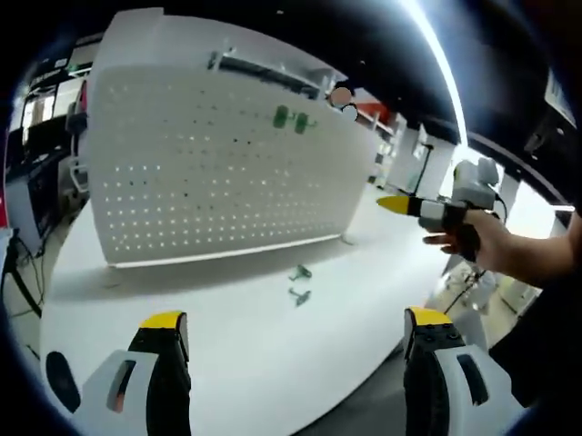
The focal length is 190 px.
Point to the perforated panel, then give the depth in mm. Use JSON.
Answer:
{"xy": [218, 163], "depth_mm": 311}

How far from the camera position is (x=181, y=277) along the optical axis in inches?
12.88

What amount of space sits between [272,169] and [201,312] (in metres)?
0.30

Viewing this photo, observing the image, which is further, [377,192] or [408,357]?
[377,192]

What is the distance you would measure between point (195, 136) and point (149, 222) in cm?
17.5

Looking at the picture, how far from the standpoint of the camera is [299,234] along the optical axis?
54.0 cm

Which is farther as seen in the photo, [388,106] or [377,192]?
[388,106]

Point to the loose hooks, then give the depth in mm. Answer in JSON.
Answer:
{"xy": [304, 271], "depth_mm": 442}

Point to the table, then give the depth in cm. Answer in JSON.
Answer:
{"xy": [236, 363], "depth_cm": 21.9}

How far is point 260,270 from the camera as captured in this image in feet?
1.38

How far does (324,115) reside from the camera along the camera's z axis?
376 millimetres

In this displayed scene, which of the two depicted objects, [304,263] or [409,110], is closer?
[304,263]

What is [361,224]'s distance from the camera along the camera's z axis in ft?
2.73

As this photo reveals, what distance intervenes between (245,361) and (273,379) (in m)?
0.05

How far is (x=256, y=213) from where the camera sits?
41.7 centimetres

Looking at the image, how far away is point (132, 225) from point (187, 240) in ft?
0.40

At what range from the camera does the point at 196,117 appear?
245 millimetres

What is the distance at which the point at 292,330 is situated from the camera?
11.86 inches

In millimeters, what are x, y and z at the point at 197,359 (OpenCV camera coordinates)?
(-139, 198, 202)

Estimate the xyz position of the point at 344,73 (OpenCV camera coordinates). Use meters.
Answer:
(0.963, -2.861, 2.801)
